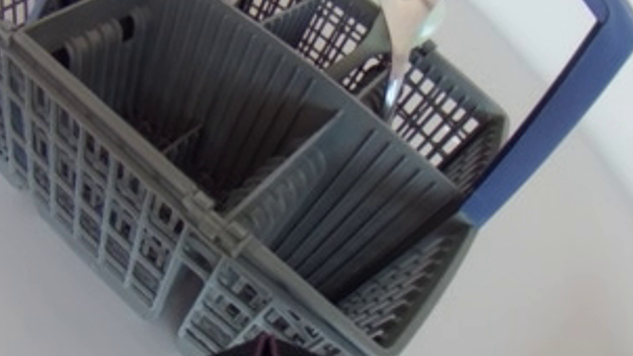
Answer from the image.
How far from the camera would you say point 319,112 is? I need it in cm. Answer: 21.7 centimeters.
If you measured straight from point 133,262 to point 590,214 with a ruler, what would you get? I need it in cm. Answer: 44.8 centimeters.
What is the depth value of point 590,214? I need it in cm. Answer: 44.4 centimeters.
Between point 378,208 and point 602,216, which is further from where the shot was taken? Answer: Point 602,216.
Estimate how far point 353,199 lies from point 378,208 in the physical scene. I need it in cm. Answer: 1.2 centimeters.
